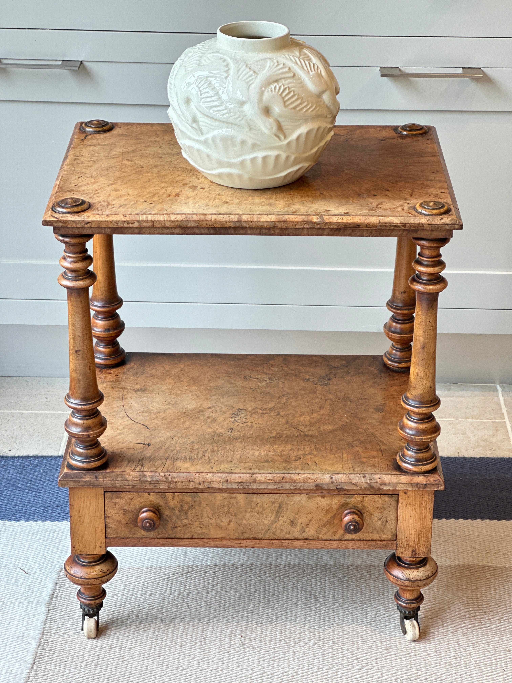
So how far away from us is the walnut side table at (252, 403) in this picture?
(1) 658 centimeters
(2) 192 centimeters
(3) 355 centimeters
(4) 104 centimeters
2
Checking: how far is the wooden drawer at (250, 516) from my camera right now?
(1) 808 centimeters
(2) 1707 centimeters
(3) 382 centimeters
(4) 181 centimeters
4
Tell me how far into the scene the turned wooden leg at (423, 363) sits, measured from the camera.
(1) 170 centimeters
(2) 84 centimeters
1
